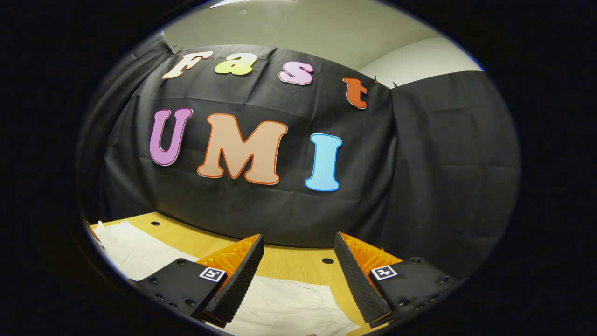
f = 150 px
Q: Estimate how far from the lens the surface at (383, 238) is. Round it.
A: 73 cm.
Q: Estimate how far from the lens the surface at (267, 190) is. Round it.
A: 56 cm.
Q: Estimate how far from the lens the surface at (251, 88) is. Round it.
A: 51 cm.
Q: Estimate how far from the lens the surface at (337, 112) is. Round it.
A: 64 cm.
